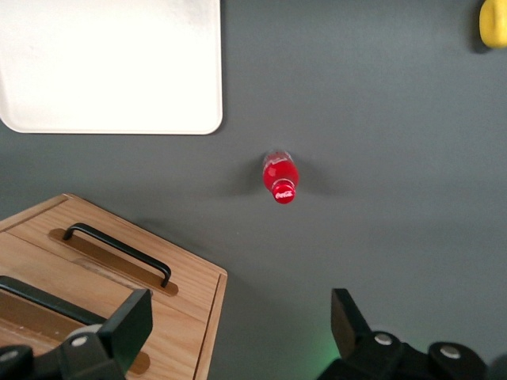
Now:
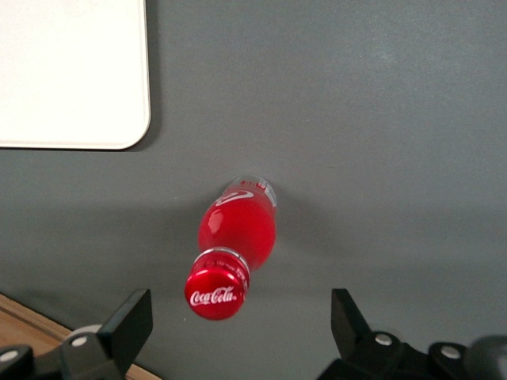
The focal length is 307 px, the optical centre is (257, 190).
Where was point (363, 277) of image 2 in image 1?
[340, 205]
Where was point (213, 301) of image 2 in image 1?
[284, 196]
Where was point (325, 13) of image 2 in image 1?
[321, 57]
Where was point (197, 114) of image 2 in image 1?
[248, 113]
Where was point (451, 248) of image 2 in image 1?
[390, 188]
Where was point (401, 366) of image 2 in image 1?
on the gripper
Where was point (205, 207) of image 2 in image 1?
[251, 167]
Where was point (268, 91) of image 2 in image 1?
[288, 100]
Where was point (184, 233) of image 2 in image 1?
[238, 182]
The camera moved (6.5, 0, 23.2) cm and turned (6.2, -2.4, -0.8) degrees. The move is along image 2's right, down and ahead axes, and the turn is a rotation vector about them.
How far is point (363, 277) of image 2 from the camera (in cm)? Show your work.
In image 1: (340, 205)
Lens distortion: small
Without the rotation = (340, 205) rotated by (-6.2, 2.4, 0.8) degrees = (355, 240)
Parallax in y = 240 − 277 = -37 px
Pixels from centre = 240 − 190 = 50 px
Depth = (focal length × move down − pixels from centre × move ahead) / parallax = (307 × 0 − 50 × 23.2) / (-37) = (0 − 1160) / (-37) = -1160 / (-37) = 31.4 cm
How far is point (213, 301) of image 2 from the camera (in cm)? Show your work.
In image 1: (284, 196)
Lens distortion: small
Without the rotation = (284, 196) rotated by (-6.2, 2.4, 0.8) degrees = (297, 230)
Parallax in x = 297 − 213 = 84 px
Pixels from centre = 297 − 257 = 40 px
Depth = (focal length × move right − pixels from centre × move ahead) / parallax = (307 × 6.5 − 40 × 23.2) / 84 = (1995.5 − 928) / 84 = 1067.5 / 84 = 12.7 cm
